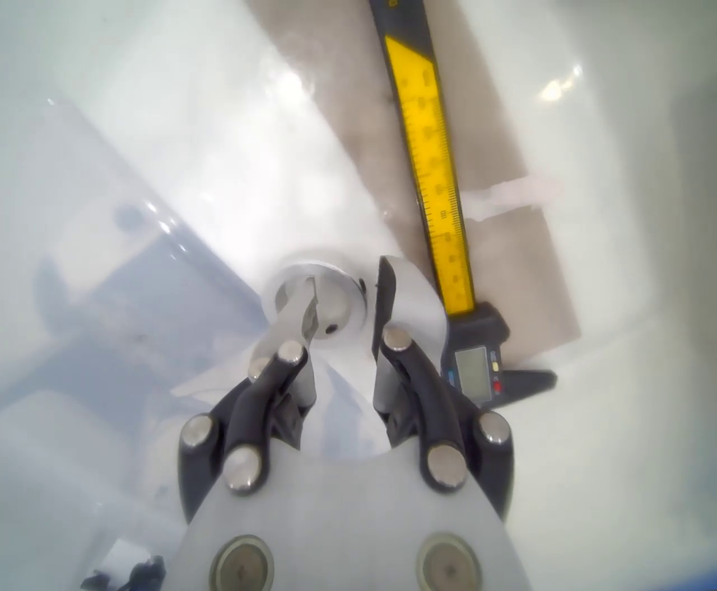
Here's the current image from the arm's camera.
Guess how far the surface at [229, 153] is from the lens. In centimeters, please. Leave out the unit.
10.9
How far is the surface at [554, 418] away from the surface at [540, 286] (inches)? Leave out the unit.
4.5
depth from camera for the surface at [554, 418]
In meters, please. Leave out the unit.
0.176
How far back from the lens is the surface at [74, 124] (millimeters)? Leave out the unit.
107
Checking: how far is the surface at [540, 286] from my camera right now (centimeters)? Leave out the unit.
12.9
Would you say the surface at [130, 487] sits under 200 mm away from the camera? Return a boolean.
false
